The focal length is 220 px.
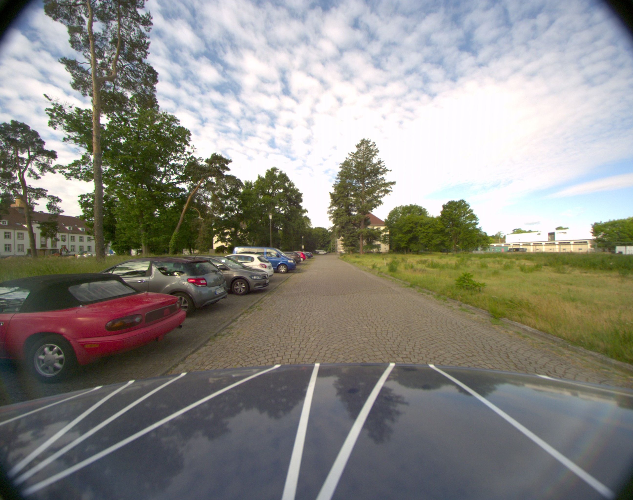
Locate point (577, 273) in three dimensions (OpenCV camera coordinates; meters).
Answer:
(15.83, 1.28, 13.57)

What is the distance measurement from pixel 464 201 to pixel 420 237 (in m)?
12.6

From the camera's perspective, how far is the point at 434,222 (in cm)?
5419

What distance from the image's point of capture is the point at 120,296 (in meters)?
3.90

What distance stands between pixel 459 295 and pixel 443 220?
1739 inches

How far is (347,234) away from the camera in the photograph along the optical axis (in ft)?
191

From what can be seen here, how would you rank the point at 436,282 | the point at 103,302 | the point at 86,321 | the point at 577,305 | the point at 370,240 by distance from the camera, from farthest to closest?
the point at 370,240
the point at 436,282
the point at 577,305
the point at 103,302
the point at 86,321

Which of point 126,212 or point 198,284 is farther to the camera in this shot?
point 126,212

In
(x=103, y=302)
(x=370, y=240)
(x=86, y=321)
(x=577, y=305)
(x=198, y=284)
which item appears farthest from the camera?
(x=370, y=240)

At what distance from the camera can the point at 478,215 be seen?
43001 millimetres

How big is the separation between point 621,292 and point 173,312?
14.4 m

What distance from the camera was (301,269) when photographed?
21.5 meters

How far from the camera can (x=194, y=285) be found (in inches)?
211

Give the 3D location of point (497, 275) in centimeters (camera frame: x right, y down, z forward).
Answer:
(1004, 126, 1239)

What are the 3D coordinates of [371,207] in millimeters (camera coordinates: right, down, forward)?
(12180, -10206, 50414)

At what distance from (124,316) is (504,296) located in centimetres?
993

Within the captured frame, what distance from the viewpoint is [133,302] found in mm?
3856

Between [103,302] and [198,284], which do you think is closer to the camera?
[103,302]

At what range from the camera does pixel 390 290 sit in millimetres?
9613

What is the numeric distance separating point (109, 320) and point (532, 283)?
14811mm

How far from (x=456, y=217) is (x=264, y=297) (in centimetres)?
4809

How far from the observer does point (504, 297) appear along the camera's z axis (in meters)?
7.00
